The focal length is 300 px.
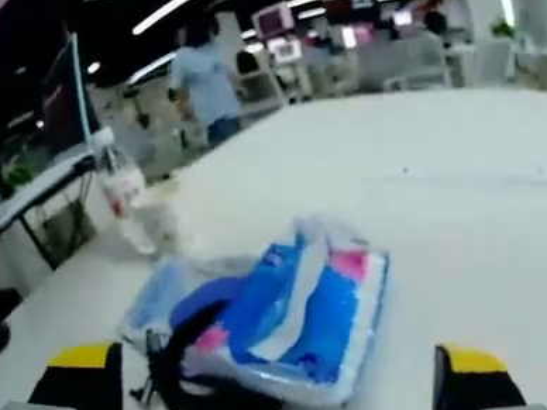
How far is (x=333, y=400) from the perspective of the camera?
0.120m

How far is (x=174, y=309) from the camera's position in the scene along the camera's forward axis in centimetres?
25.6

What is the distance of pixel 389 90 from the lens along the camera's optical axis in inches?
86.90

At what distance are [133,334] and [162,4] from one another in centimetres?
509.2

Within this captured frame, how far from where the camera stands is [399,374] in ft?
0.503

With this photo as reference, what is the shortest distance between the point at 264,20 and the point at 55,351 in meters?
3.715

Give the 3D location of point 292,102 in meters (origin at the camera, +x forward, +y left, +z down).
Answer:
(2.811, -0.185, -1.008)

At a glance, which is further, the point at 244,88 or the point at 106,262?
the point at 244,88

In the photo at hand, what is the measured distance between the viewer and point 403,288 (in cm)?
21.5

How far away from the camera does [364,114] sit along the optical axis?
2.295 ft

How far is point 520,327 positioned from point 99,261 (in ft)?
1.734

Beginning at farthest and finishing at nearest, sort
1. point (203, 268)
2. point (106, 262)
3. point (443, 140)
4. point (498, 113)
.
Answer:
point (498, 113) > point (443, 140) > point (106, 262) > point (203, 268)

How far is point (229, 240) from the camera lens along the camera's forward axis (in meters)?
0.358

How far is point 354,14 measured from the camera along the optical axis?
8.917 feet

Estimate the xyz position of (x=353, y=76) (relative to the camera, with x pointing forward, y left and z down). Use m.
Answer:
(2.926, -0.847, -1.380)

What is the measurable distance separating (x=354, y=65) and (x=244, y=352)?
326.7 cm

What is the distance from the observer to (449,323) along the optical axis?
0.171 meters

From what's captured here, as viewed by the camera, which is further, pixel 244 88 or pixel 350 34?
pixel 350 34

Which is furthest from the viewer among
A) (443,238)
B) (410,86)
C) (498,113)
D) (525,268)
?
(410,86)

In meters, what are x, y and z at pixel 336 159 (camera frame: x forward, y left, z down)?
(0.487, -0.104, -0.075)

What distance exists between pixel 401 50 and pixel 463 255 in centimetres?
294.5

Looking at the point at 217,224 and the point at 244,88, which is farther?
the point at 244,88

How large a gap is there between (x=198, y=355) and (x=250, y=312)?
0.163ft
